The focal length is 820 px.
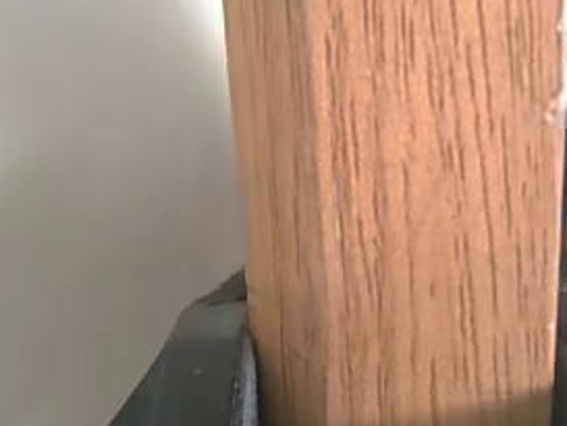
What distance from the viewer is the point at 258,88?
0.071m

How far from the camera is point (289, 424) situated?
73 millimetres

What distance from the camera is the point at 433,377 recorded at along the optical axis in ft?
0.227

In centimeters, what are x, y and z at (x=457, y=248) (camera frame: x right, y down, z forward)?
(1.4, 0.3, 6.7)

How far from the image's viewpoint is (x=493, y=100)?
0.065 m

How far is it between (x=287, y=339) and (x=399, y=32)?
2.8 cm

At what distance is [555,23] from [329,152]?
0.021m

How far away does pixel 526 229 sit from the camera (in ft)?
0.221

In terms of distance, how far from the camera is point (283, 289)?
7.1 cm

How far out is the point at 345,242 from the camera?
66mm

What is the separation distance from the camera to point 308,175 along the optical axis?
2.56 inches

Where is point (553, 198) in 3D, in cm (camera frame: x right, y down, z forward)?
(2.2, -0.1, 6.8)

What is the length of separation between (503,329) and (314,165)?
21mm

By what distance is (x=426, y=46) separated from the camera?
0.208 ft

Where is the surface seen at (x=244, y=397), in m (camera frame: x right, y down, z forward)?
(-0.003, 0.016, 0.070)
